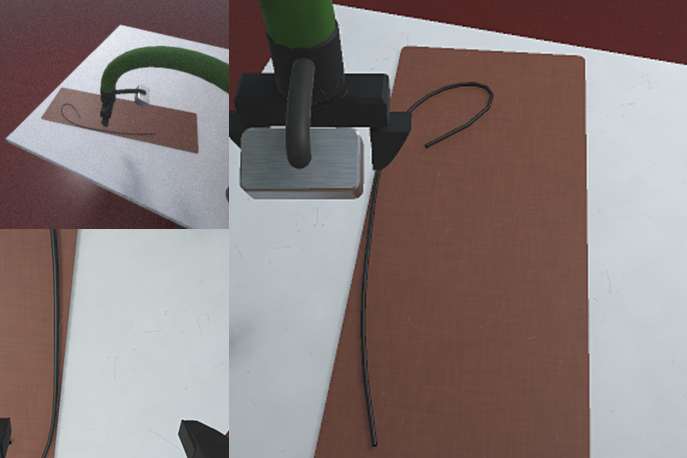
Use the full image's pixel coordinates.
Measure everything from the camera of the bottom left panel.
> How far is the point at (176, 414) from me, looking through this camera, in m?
about 0.289 m
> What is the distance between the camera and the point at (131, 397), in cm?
about 27.3 cm
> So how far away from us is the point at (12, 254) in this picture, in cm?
about 19.5 cm
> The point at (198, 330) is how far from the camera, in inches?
about 9.8 in
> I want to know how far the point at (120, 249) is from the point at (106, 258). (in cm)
about 1.1 cm
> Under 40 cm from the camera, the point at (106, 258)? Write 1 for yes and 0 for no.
1
